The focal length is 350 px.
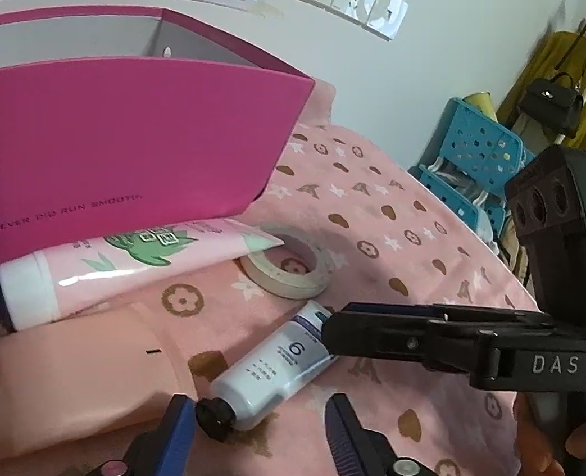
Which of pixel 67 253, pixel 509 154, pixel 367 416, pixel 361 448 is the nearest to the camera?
pixel 361 448

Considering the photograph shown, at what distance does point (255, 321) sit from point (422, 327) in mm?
86

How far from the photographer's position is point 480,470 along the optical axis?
0.147 metres

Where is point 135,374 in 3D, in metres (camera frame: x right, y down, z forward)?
(-0.062, 0.052, 0.119)

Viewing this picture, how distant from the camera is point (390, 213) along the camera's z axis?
34.8 cm

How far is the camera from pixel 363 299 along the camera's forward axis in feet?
0.728

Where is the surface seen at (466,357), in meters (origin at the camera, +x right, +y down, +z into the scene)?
(0.062, 0.039, 0.106)

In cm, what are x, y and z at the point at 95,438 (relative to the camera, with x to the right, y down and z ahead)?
(-7.4, 7.2, 9.8)

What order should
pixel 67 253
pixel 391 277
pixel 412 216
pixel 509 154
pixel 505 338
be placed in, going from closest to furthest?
pixel 505 338 → pixel 67 253 → pixel 391 277 → pixel 412 216 → pixel 509 154

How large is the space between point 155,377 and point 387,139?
0.742 metres

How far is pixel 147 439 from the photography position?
7.7cm

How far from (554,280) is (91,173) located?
9.33 inches

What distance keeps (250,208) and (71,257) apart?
0.146 m

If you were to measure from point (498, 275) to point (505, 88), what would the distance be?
91.2cm

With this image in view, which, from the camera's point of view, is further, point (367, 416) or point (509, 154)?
point (509, 154)

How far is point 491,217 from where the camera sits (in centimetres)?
100.3

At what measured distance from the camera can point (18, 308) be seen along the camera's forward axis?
0.102 metres

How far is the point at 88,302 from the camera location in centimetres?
12.6

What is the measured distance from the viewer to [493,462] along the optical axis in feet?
0.508

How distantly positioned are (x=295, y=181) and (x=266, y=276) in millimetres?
146

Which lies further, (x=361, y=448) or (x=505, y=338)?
(x=505, y=338)

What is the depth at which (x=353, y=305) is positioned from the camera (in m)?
0.165
